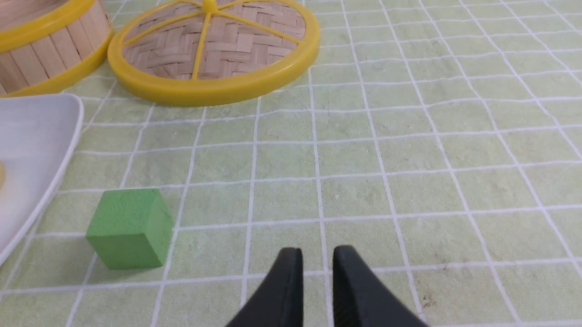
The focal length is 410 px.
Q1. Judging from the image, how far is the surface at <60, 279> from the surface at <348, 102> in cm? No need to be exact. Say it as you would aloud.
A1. Twenty-six centimetres.

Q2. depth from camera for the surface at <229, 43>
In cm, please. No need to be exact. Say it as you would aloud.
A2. Forty-one centimetres.

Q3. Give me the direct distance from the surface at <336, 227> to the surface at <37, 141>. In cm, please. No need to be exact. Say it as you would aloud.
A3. Twenty-six centimetres.

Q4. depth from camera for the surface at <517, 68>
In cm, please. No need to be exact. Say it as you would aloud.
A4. Forty centimetres.

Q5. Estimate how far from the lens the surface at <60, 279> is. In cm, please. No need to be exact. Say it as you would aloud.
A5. Twenty-five centimetres.

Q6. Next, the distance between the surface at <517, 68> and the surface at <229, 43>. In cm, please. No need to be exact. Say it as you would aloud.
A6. Twenty-eight centimetres.

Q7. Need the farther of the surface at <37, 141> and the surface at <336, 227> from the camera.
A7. The surface at <37, 141>.

